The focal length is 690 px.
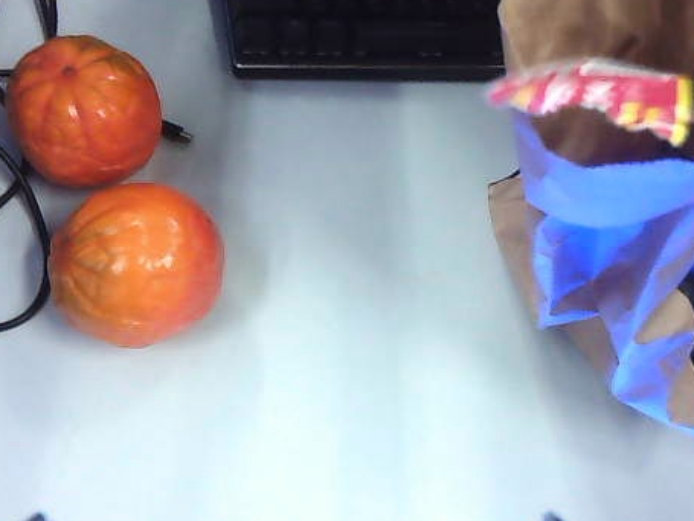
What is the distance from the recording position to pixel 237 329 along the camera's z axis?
0.373 metres

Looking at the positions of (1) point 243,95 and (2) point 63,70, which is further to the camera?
(1) point 243,95

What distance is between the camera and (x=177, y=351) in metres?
0.360

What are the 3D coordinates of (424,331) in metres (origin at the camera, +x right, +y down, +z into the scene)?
(0.045, 0.041, 0.400)

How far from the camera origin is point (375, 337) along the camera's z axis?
0.390 m

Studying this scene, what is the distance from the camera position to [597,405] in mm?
405

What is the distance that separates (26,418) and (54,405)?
0.012m

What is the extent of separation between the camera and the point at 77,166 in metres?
0.345

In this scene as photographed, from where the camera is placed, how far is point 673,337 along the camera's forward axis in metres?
0.286

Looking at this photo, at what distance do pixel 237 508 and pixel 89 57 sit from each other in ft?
0.750

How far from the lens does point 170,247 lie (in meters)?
0.308

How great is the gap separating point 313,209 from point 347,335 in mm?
82

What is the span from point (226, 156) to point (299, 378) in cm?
14.4

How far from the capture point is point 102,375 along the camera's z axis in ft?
1.134

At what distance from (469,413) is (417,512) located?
62mm

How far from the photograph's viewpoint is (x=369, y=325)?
1.289ft

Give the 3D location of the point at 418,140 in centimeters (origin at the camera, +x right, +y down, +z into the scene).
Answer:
(4.8, -8.0, 46.1)

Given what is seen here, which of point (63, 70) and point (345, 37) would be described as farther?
point (345, 37)

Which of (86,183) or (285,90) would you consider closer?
(86,183)

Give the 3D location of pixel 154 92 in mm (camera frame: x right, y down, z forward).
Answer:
(-100, -88, 361)

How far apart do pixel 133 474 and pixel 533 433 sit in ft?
0.697
